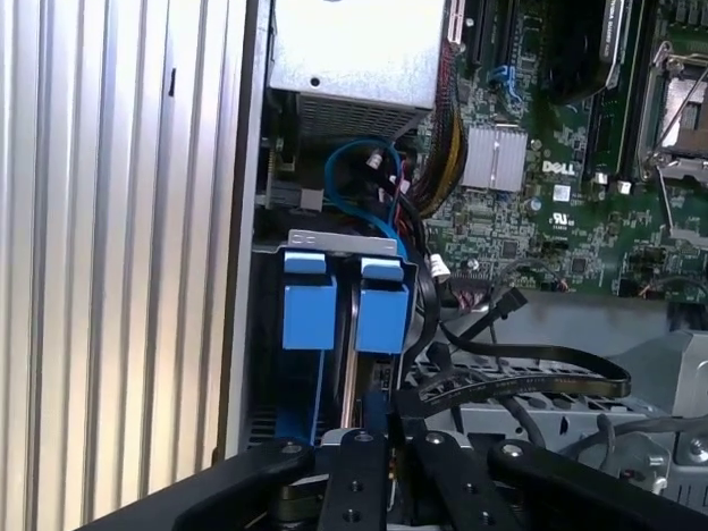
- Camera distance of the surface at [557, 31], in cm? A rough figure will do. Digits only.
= 30
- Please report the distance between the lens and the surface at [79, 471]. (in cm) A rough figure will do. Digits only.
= 33
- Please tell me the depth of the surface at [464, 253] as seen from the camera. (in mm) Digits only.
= 327
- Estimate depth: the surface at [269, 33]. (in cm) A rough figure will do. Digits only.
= 16
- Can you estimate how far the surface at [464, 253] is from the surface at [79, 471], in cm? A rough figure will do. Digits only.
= 33
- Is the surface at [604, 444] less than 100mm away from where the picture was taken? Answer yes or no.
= no
